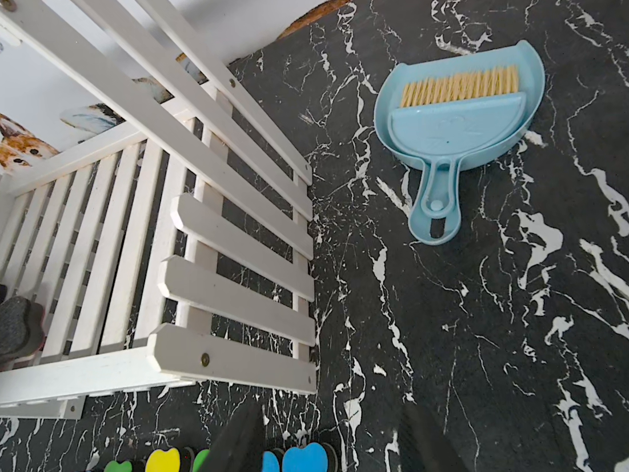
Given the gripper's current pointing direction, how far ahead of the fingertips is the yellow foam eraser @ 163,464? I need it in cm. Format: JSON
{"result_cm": 13.7}
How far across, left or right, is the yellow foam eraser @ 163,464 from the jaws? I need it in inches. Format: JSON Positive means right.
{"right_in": -5.7}
